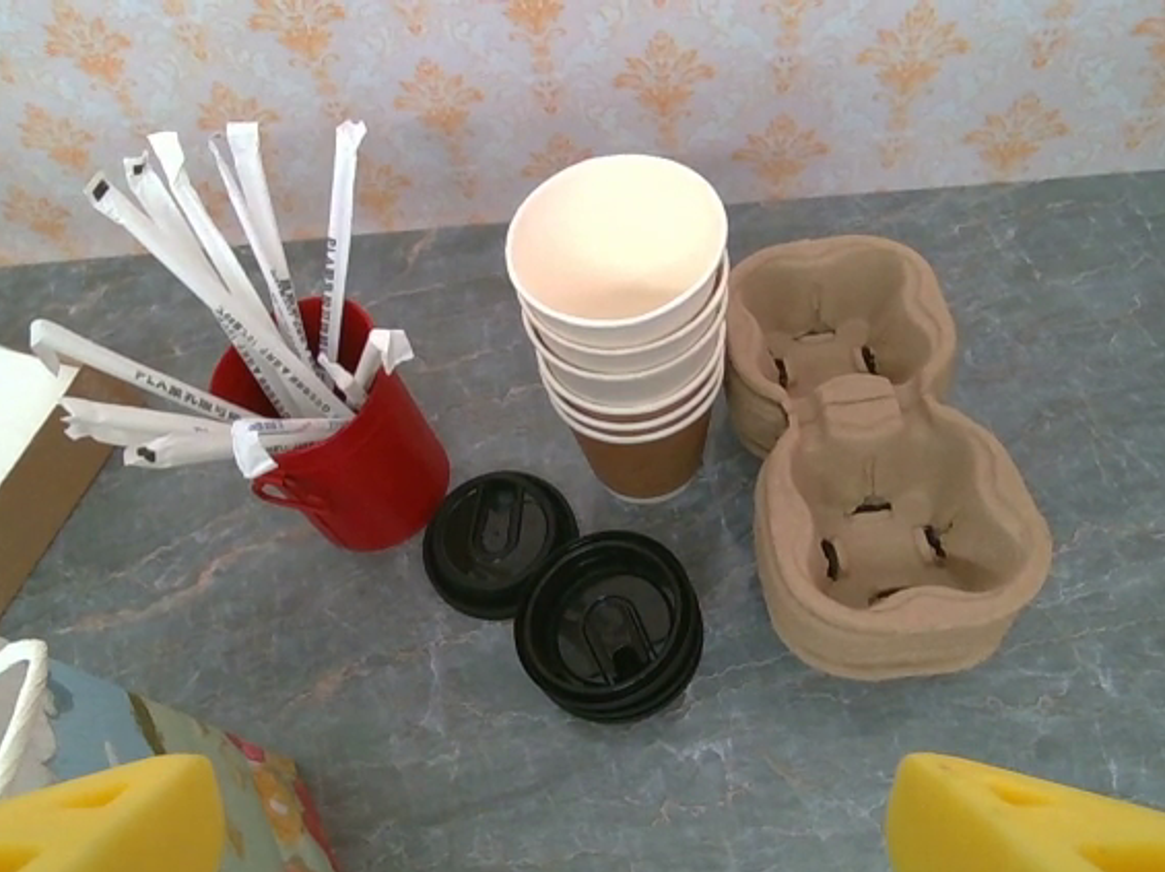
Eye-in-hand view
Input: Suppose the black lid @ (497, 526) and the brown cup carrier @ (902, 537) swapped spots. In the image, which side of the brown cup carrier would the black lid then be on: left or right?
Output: Right.
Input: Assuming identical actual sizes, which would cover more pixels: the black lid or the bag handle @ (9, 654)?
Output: The bag handle.
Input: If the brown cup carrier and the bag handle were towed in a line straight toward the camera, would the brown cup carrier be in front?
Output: No.
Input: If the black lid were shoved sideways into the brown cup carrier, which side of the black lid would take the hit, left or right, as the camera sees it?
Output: Right.
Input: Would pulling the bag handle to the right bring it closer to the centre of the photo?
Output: Yes.
